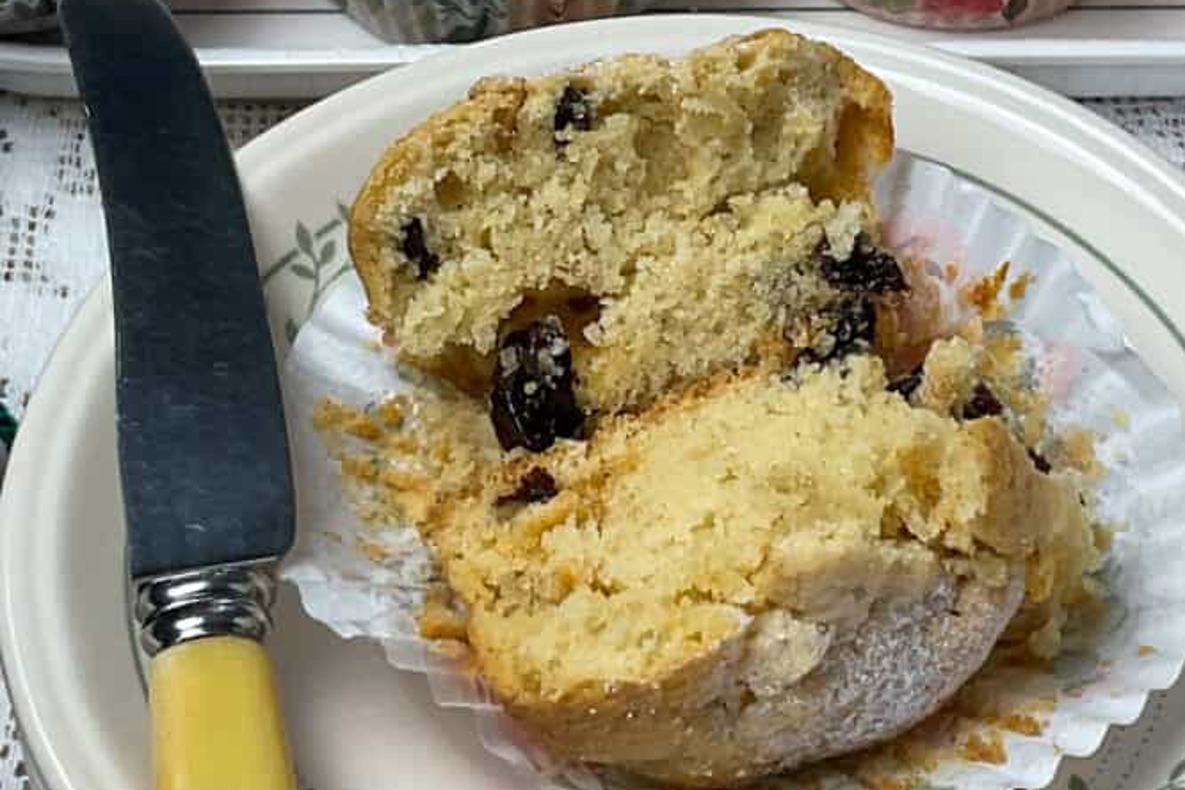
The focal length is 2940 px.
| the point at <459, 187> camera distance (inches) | 15 |
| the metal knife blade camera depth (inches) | 15 |
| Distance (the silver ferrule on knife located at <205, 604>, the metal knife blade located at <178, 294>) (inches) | 2 |
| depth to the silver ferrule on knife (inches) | 14 |
